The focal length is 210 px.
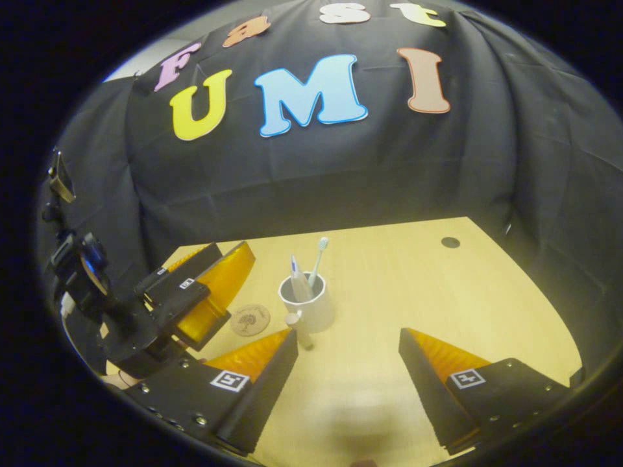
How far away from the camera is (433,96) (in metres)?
0.41

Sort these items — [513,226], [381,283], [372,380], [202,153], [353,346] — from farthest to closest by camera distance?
[202,153], [513,226], [381,283], [353,346], [372,380]

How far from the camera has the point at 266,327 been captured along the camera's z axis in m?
0.35

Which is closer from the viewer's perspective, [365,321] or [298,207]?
[365,321]

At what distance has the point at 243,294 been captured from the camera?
1.491 ft

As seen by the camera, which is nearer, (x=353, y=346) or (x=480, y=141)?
(x=353, y=346)

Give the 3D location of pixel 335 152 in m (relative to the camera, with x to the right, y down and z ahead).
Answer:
(0.064, -0.281, 0.594)

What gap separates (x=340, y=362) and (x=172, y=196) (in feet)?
3.19

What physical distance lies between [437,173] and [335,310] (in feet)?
1.79

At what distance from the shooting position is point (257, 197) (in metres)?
0.72

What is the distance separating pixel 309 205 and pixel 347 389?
60.0 centimetres

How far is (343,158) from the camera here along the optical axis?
59.6 centimetres

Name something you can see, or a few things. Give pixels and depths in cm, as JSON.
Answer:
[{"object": "coaster", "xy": [250, 320], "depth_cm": 37.3}, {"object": "cup", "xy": [314, 304], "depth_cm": 28.6}]

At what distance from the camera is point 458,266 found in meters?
0.37

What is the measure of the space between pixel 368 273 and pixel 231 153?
0.65 m

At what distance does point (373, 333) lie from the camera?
298 mm

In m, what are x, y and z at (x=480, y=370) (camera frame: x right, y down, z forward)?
(0.072, 0.071, 0.049)

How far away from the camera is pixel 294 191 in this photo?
2.235 ft
